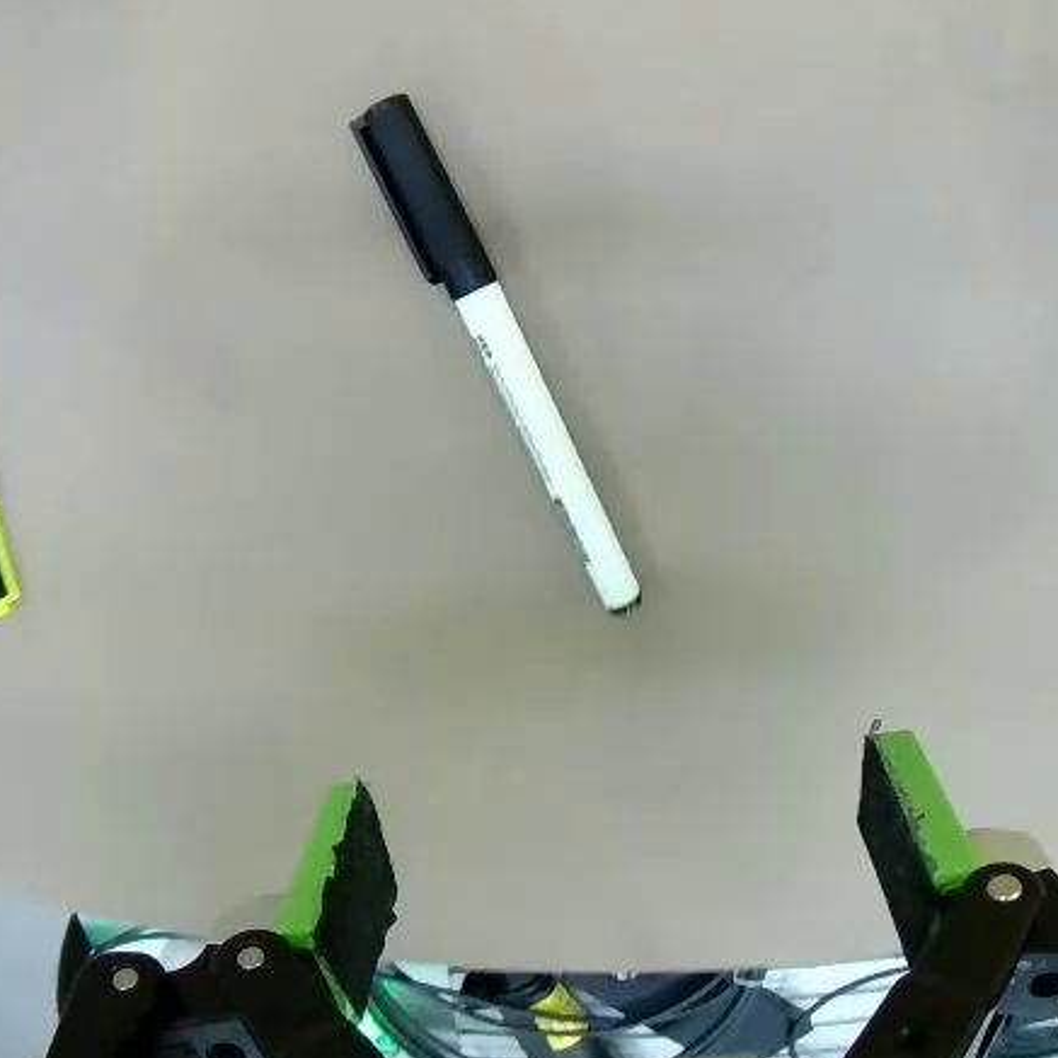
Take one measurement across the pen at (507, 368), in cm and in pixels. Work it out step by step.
True span ≈ 13.8 cm
Endpoints: (375, 104), (627, 609)
Apparent span = sqrt((627 - 375)^2 + (609 - 104)^2) = 564 px
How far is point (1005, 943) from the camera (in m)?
0.076
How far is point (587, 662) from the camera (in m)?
0.232
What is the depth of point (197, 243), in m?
0.206
